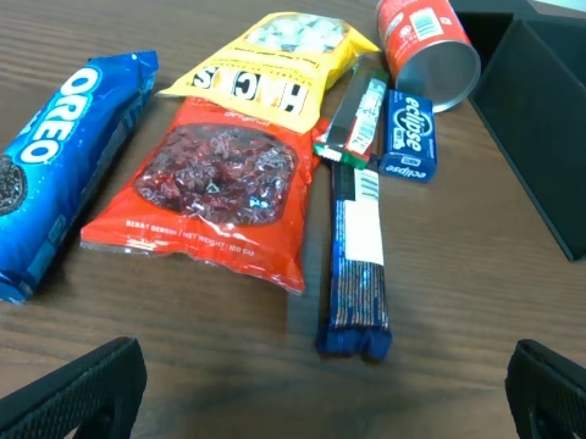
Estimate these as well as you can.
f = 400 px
Measuring horizontal pixel position from the image's left edge, is the yellow packet located at (266, 77) farther from that edge than the blue Eclipse gum pack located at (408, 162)?
Options: no | yes
Answer: no
Which half of the photo should I crop off to remove the blue Eclipse gum pack, right or left?
Options: right | left
Answer: right
If the gripper ignored the item closer to the image's bottom edge, which of the yellow packet located at (266, 77) or the blue Eclipse gum pack would it pick?
Options: the yellow packet | the blue Eclipse gum pack
Answer: the yellow packet
